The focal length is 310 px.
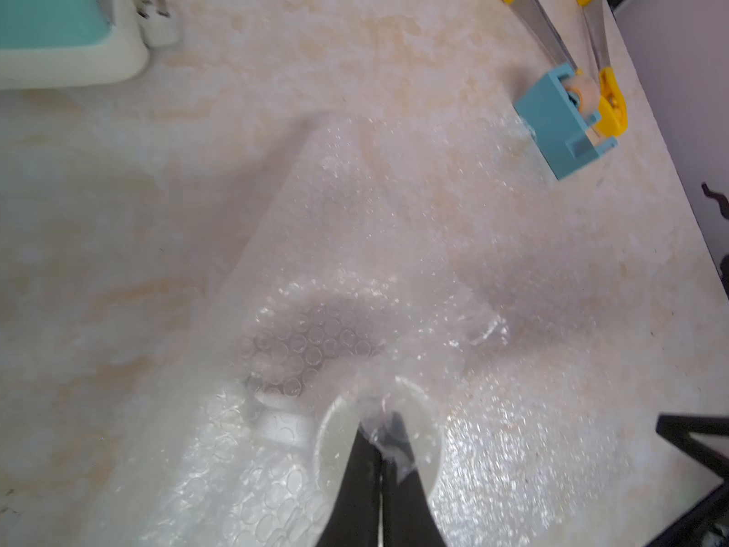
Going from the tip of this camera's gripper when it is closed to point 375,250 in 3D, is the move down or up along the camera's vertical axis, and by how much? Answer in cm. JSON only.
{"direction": "up", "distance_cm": 6.9}

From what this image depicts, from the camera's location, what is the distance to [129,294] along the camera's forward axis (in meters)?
0.234

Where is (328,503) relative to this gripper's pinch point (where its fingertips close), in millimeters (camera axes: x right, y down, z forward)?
(-31, 118, 145)

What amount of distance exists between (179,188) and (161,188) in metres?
0.013

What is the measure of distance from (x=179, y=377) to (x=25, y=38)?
23.7cm

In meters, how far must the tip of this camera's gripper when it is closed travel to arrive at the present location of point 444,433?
0.213

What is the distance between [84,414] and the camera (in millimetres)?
213

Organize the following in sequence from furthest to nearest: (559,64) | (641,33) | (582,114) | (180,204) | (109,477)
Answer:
(641,33)
(559,64)
(582,114)
(180,204)
(109,477)

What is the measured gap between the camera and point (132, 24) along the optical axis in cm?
23.8

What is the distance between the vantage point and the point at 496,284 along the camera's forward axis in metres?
0.325

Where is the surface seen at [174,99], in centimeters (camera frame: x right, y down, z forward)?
(-16.7, -14.3, 27.1)

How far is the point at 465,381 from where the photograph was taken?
0.293 metres

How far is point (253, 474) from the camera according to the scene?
23.2cm

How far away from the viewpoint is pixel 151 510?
0.698 ft

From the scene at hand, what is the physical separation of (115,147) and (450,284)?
1.024 ft

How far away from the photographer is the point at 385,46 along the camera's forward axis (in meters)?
0.347

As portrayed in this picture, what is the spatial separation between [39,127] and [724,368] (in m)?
0.787

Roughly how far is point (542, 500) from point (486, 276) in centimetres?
20.8

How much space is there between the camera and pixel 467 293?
0.312 meters

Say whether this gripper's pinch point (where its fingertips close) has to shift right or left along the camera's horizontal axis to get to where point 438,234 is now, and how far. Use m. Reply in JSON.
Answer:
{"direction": "right", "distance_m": 0.075}

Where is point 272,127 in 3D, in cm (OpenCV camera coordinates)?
(-8.7, -13.0, 29.0)

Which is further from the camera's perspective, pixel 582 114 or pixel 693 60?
pixel 693 60

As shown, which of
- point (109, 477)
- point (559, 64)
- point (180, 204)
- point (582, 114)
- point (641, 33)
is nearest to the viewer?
point (109, 477)

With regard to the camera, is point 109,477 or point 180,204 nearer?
point 109,477

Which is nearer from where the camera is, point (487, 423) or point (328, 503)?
point (328, 503)

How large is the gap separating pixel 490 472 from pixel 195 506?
0.243 metres

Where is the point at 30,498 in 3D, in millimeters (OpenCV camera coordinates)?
(-205, 129, 199)
